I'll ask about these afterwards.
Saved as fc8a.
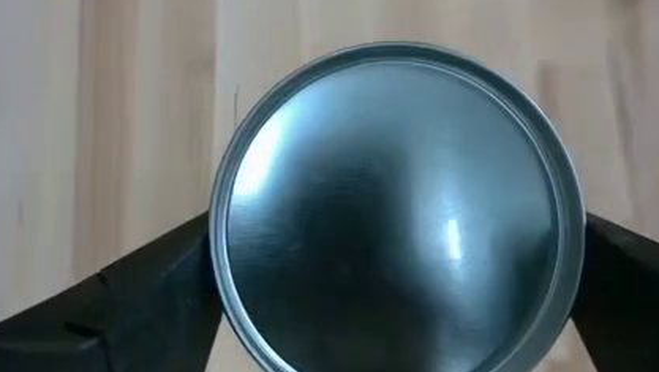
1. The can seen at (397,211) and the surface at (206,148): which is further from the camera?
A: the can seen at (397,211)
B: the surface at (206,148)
B
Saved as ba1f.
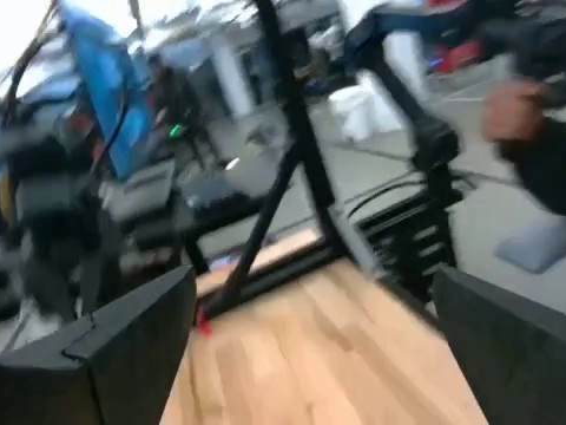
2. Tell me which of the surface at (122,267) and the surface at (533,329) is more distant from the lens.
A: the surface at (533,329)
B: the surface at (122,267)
B
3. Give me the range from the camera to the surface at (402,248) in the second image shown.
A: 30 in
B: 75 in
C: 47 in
A
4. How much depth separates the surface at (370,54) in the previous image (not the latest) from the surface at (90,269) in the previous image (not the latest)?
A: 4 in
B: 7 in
B
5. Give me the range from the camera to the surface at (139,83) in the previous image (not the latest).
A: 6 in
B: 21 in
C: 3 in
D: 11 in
D
